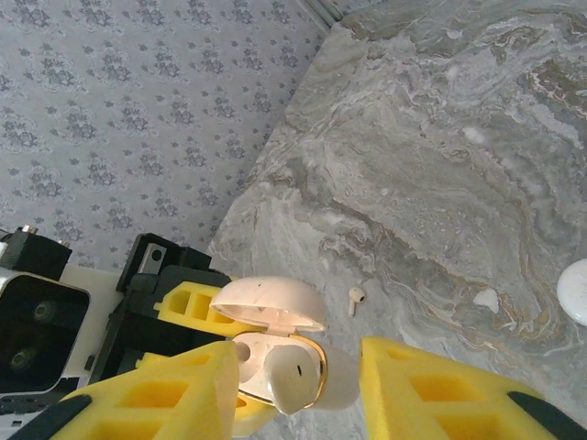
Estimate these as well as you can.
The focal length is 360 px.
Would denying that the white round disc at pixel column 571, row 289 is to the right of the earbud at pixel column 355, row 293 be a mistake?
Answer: Yes.
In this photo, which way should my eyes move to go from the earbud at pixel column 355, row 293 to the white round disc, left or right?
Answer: Right.
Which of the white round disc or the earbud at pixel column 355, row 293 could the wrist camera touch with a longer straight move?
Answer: The earbud.
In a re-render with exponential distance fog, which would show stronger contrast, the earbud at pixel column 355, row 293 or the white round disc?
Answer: The white round disc.
